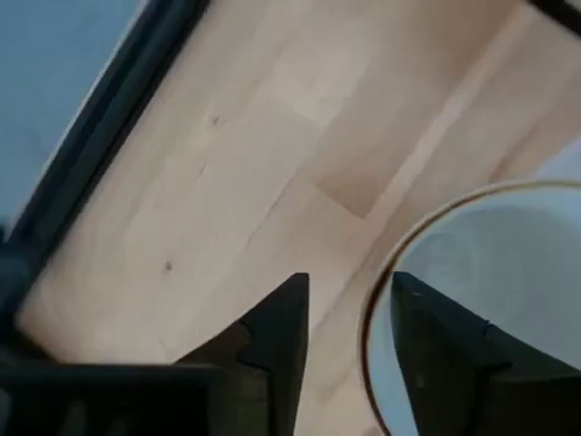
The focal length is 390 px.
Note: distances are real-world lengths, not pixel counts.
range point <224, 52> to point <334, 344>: 17.5cm
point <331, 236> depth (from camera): 21.6cm
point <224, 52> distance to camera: 22.4cm
